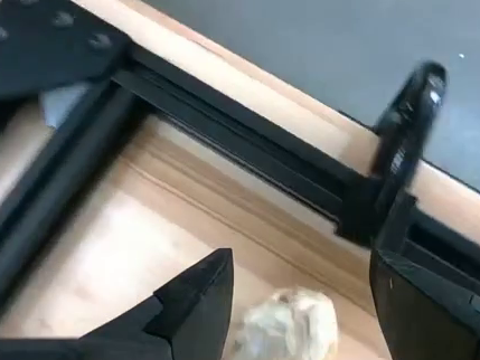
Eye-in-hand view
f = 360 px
Question: hand lined up w/ the whitish garlic bulb seen at x=304, y=320 to within 0.9 in? (yes/no)
Answer: no

Question: Depth of the whitish garlic bulb seen at x=304, y=320 from the viewer in inches? Round it. Tell me briefly.
Answer: 5 in.

